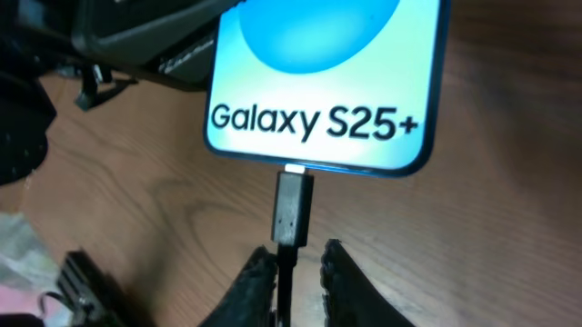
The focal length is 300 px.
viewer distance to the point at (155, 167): 44.6 centimetres
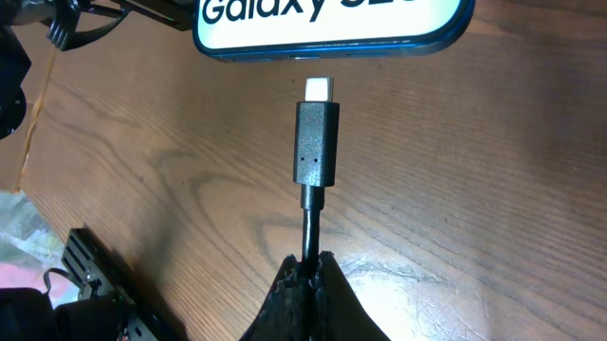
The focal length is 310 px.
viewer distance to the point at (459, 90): 23.0 centimetres
